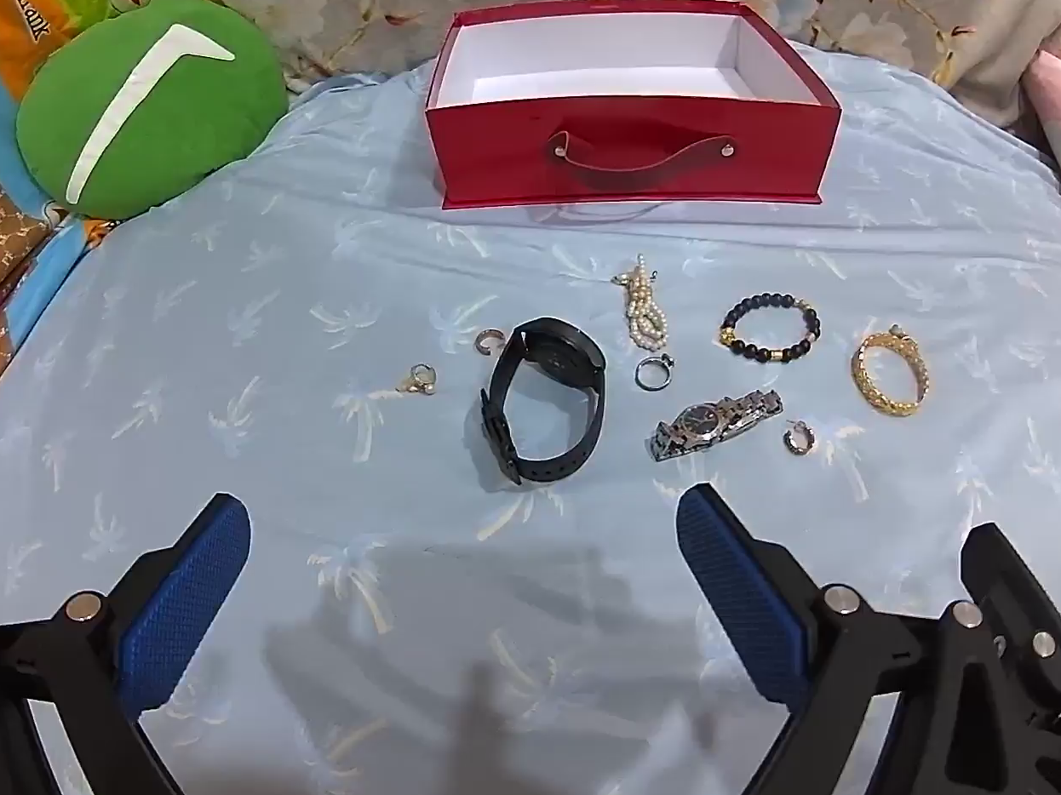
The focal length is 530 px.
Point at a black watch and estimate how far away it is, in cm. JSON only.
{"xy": [560, 349], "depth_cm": 26.6}
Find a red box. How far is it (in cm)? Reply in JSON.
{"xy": [579, 99], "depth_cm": 33.4}
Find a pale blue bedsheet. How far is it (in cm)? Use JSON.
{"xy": [456, 679], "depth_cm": 18.9}
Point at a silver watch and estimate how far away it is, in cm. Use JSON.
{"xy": [702, 426], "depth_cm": 24.4}
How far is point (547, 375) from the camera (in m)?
0.293
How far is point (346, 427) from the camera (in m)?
0.289
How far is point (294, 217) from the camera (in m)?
0.453
